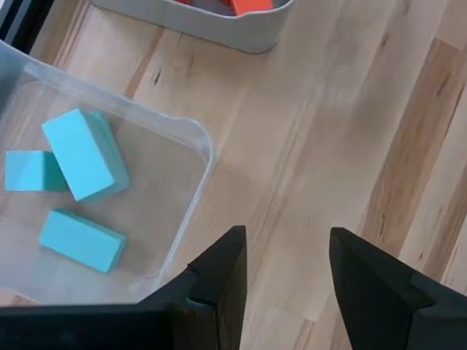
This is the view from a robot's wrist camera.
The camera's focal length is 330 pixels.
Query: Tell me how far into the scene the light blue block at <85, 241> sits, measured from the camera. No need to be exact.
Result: 257 mm.
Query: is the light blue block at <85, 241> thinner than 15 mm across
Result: No.
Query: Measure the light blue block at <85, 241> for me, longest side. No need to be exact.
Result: 63 mm.
